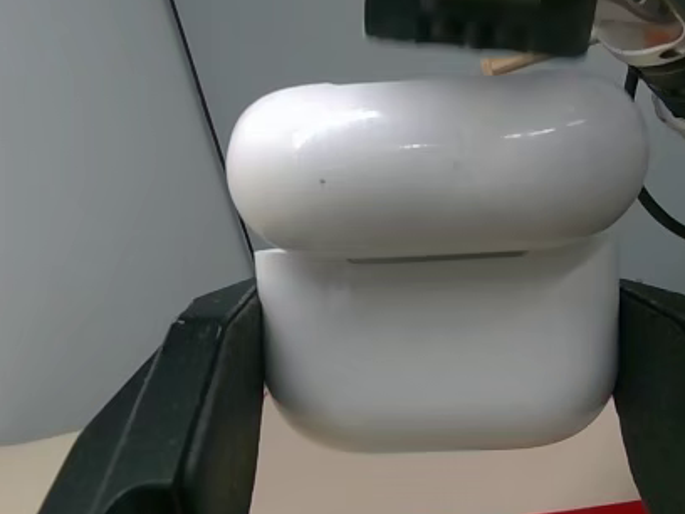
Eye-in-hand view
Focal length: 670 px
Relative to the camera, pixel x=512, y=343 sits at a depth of 8.5 cm.
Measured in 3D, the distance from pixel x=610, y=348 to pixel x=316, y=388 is 4.0 cm.
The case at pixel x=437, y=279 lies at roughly 8.5 cm from the camera.
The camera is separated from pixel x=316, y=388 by 9.0 cm.
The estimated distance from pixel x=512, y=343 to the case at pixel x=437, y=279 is 1.3 cm.
